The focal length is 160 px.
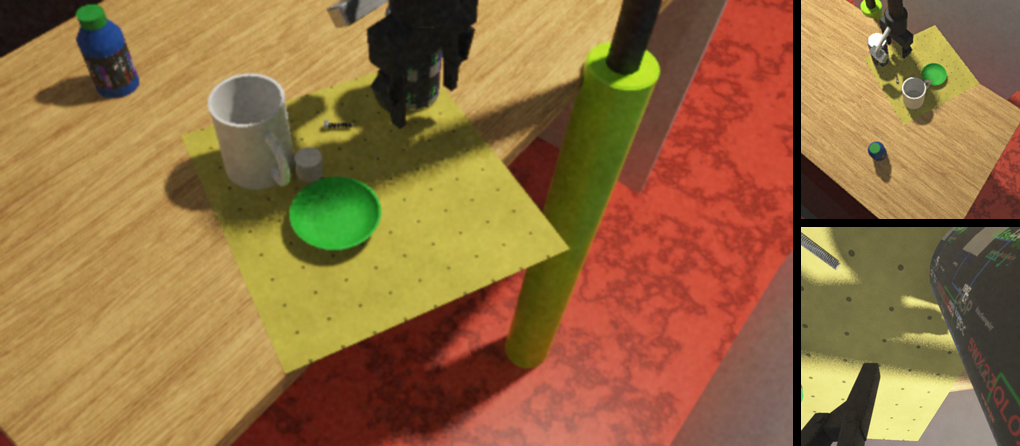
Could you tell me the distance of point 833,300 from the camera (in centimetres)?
12.6

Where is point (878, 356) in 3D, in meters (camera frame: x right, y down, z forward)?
(-0.031, 0.020, 0.162)

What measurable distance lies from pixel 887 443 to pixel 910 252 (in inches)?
21.62

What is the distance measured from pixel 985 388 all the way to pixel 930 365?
0.452 ft

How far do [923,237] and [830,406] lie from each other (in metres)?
0.212

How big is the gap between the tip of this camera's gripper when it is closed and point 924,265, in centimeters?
7.3

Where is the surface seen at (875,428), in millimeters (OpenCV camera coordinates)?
(-52, 137, 244)

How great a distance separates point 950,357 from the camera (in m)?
0.166

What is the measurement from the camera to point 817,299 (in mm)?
125

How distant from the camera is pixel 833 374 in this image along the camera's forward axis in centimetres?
17.3

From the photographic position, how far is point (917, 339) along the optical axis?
5.93 inches

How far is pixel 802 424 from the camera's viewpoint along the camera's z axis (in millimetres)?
228

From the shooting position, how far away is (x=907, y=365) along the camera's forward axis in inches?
6.69

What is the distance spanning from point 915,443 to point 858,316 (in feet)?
1.601

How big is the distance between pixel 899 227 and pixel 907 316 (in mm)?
63

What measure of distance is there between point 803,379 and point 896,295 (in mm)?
137

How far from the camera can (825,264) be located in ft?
0.366

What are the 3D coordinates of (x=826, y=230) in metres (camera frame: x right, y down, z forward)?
(-0.051, -0.064, 0.101)

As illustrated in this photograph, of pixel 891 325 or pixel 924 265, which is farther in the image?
pixel 891 325

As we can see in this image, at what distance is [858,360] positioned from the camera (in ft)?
0.537

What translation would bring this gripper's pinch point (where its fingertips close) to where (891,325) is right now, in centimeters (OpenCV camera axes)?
(-3.0, -3.3, 2.8)
